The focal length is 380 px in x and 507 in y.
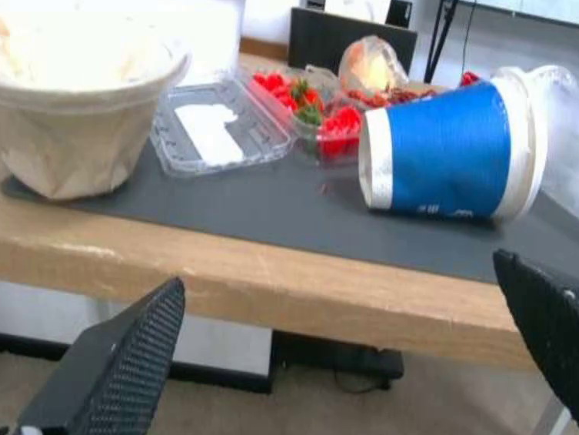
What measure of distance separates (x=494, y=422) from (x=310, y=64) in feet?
3.319

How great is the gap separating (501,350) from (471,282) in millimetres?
36

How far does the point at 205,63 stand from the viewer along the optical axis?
45.3cm

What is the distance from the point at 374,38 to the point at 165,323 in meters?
0.479

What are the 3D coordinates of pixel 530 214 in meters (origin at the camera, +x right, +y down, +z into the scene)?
(0.205, -0.002, 0.306)

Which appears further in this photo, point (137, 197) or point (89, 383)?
point (137, 197)

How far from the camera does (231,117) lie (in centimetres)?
37.5

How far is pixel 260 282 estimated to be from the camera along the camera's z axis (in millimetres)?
195

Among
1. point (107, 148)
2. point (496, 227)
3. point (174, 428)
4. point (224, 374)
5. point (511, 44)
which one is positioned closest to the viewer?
point (107, 148)

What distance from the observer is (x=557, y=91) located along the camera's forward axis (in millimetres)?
328

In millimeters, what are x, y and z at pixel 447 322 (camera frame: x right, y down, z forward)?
(84, 42, 190)

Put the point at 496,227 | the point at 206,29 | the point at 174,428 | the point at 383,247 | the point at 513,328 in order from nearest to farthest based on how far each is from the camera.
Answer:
the point at 513,328 < the point at 383,247 < the point at 496,227 < the point at 206,29 < the point at 174,428

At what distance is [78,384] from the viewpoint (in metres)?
0.075

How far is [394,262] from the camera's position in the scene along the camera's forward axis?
0.734 feet

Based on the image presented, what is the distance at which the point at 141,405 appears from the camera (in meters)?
0.090

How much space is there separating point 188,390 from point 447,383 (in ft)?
2.740

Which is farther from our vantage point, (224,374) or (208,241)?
(224,374)

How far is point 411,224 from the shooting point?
263 millimetres

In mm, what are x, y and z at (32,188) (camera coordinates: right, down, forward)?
(-149, -12, 222)

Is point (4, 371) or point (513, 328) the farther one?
point (4, 371)

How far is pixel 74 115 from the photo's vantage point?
0.177 metres

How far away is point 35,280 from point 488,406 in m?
1.310

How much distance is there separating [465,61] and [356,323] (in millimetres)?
2966
